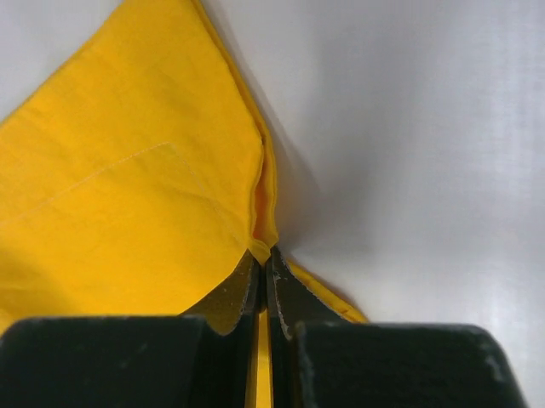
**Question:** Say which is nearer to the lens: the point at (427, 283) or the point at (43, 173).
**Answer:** the point at (427, 283)

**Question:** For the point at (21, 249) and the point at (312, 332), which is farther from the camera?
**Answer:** the point at (21, 249)

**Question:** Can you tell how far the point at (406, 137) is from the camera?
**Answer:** 10.2 cm

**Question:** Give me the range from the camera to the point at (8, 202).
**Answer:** 17.0 cm

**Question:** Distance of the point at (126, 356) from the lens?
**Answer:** 3.2 cm

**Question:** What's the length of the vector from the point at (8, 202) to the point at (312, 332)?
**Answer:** 19.6 cm

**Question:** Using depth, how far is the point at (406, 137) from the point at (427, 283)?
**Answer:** 6.2 cm

